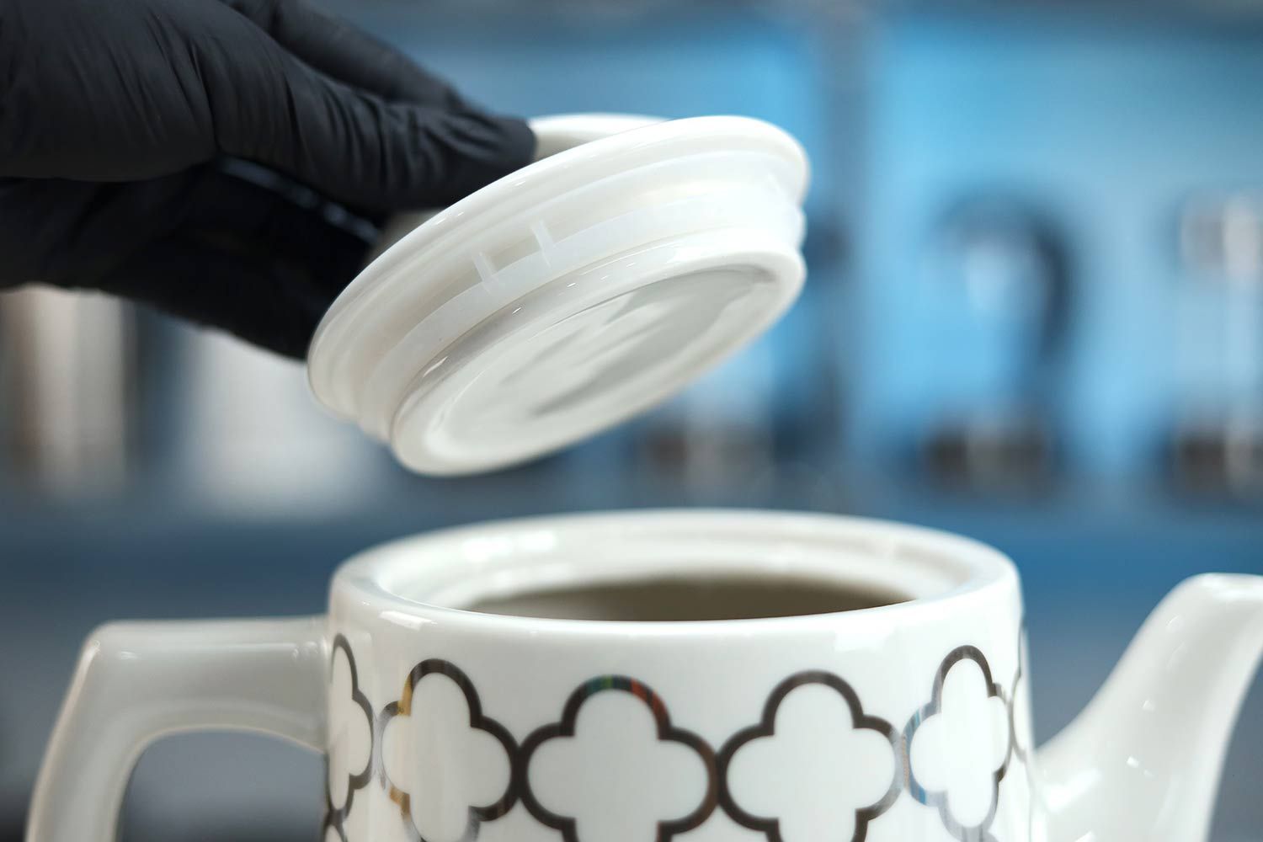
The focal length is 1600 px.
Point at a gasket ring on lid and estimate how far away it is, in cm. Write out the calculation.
Location: (570, 295)
Edges: (331, 409), (805, 178)
Size in the image = √((805 − 331)² + (409 − 178)²) = 527 px
Physical size ≈ 7.3 cm
Depth = focal length × physical size / size in the image = 1600 × 7.3 / 527 = 22.2 cm
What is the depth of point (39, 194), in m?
0.25
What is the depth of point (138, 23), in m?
0.23
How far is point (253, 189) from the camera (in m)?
0.27
